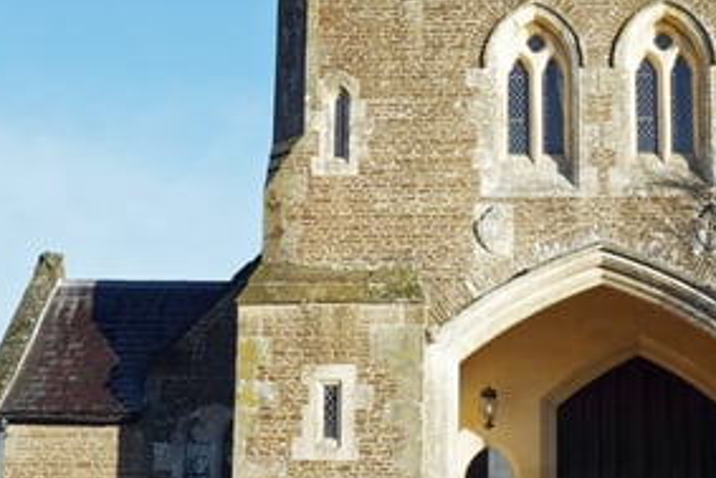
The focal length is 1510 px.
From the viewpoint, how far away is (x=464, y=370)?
2264cm

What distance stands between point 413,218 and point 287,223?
155 centimetres

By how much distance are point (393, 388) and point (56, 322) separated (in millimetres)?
7269

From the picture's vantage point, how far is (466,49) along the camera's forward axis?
1890cm

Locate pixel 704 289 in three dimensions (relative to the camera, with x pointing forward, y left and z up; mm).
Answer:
(18060, -4207, -622)

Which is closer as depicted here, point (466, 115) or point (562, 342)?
point (466, 115)

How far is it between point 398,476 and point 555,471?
17.9ft

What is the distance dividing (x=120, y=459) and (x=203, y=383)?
1.52m

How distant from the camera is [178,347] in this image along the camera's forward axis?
21100mm

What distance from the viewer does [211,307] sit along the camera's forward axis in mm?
21702

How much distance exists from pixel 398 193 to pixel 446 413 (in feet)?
9.20

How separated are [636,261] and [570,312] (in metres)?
4.15

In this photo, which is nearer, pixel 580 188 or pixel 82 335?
pixel 580 188

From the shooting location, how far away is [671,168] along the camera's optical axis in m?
18.5

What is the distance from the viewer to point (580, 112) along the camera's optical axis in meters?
18.6

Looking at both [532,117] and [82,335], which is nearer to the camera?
[532,117]

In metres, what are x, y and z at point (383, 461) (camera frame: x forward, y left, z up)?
(17.84, -0.31, -2.61)

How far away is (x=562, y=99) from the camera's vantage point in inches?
745

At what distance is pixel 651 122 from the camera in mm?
18762

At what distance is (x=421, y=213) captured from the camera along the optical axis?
61.0ft

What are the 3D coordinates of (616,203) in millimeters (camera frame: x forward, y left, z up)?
(18334, -3165, 433)
